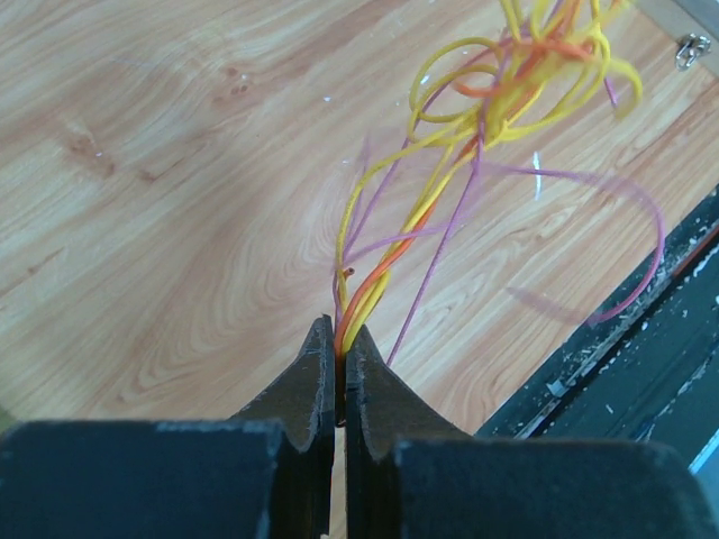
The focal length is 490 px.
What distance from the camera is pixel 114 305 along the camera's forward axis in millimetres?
259

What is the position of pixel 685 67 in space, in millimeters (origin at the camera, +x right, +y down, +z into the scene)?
(268, -166, 404)

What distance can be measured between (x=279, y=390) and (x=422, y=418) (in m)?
0.028

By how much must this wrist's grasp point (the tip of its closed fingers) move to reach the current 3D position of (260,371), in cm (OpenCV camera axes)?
(-5.3, 4.1, 13.6)

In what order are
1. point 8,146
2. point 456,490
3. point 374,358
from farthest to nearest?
point 8,146, point 374,358, point 456,490

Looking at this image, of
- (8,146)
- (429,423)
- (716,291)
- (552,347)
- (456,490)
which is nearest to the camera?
(456,490)

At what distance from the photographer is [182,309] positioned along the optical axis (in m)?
0.271

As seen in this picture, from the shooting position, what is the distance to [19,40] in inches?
9.64

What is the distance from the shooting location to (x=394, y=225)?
31.5 cm

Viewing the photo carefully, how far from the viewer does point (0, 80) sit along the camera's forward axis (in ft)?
0.793

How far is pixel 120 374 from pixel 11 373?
5.2 cm

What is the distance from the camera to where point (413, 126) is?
319 millimetres

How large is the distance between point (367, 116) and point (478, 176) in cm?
8.8

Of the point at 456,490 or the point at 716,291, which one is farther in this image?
the point at 716,291

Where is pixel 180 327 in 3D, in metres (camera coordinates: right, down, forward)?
(-0.101, 0.033, 0.270)

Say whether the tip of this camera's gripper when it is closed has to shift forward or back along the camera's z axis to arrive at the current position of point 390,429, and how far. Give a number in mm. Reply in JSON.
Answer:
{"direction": "back", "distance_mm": 76}

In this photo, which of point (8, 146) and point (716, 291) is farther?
point (716, 291)

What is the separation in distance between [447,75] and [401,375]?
0.202 m

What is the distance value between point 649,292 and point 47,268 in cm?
42.3

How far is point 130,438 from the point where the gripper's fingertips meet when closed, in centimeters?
11.8

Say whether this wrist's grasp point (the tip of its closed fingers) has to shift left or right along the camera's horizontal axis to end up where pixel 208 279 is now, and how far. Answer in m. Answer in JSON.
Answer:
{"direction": "left", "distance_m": 0.081}

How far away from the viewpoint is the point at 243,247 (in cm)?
28.3

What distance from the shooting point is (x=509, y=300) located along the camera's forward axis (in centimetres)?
34.5

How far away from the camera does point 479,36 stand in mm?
338

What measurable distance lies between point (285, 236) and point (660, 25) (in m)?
0.352

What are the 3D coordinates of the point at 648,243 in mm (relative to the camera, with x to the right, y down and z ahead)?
(230, -21, 390)

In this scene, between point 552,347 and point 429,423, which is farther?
point 552,347
